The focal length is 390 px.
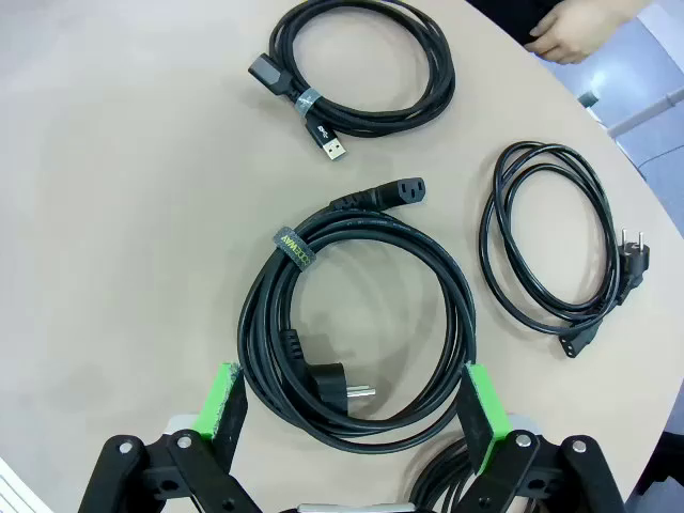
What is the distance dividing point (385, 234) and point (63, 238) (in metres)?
0.229

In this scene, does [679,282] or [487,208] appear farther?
[679,282]

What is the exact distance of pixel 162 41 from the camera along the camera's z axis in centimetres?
25.6

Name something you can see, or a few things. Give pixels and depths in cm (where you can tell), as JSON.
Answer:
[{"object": "strap", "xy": [291, 249], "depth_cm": 22.5}, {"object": "thinner coil", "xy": [494, 229], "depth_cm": 28.5}, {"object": "large coiled power cable", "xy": [258, 322]}, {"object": "coiled USB cable", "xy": [301, 98]}]

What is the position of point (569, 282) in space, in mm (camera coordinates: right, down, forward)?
(193, 12, 294)

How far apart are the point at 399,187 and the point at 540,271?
0.148 metres

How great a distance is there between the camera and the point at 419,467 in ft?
0.833

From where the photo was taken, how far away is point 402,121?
0.865 ft

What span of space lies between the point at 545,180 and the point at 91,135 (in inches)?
14.81

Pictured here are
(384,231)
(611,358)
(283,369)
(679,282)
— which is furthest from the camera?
(679,282)

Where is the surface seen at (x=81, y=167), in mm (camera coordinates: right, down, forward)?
(-197, -76, 234)

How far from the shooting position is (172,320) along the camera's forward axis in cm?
23.7

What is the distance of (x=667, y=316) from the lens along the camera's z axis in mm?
319

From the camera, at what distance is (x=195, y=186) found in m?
0.249

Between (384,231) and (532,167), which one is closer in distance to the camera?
(384,231)

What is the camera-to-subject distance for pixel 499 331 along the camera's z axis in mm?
277

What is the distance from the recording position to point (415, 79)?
0.948 feet

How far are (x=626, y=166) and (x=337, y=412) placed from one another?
380 millimetres
